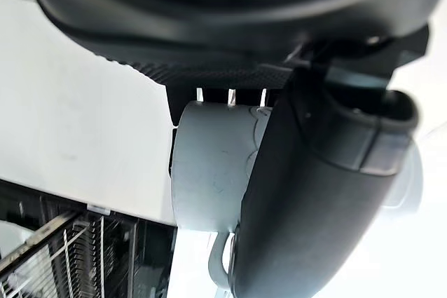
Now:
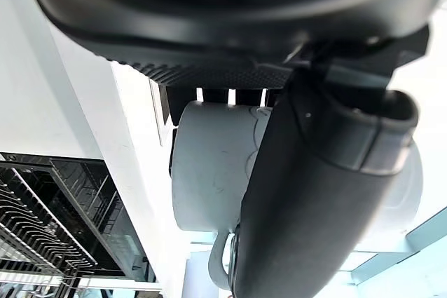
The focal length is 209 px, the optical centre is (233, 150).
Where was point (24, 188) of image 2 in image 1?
[99, 235]
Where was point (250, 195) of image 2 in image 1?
on the gripper
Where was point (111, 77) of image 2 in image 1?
hidden
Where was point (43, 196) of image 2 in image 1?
[106, 244]
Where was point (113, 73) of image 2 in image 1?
hidden
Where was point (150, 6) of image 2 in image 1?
on the gripper
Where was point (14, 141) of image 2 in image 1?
[122, 203]
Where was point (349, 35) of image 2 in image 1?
on the gripper
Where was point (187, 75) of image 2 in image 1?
on the gripper
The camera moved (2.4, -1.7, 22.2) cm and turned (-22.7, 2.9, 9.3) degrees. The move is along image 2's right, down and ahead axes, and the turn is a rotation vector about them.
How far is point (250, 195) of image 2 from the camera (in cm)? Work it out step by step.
In image 1: it moves with the camera, so can't triangulate
Depth by eye ~ 6.6 cm
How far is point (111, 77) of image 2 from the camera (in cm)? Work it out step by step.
In image 1: hidden, so can't triangulate
Depth by eye ~ 19.3 cm
